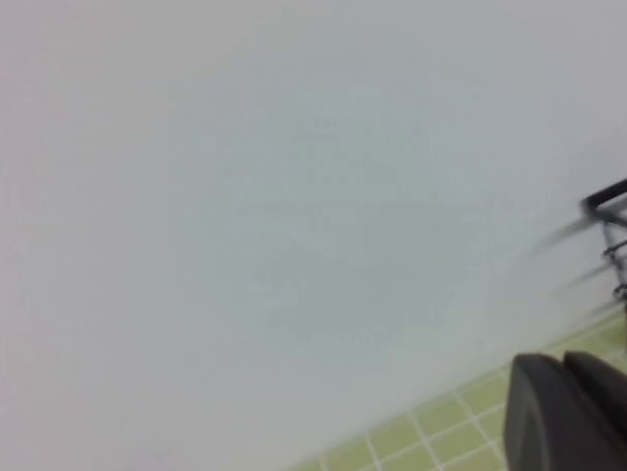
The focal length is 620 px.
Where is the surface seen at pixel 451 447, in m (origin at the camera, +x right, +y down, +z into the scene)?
(0.119, 0.183, 0.536)

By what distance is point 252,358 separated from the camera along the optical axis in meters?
0.512

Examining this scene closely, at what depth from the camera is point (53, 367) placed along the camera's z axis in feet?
1.592

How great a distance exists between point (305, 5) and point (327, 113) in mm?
75

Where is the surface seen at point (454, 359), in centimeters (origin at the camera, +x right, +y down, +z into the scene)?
(12.4, 10.9, 54.5)

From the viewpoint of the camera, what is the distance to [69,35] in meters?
0.411

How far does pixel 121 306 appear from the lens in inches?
18.80

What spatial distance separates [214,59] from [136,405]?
0.282 meters

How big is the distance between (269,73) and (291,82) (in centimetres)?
1.7

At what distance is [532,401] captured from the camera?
0.308ft

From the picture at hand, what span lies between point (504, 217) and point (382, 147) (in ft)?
0.396

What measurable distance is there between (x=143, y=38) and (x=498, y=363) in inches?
15.51

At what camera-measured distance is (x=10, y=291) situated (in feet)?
1.503

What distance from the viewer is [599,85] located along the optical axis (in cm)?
48.6

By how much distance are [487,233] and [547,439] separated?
445 mm

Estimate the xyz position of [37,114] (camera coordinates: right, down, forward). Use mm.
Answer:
(-186, -82, 422)

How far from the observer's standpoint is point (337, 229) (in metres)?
0.489

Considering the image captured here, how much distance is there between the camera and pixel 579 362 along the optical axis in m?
0.105
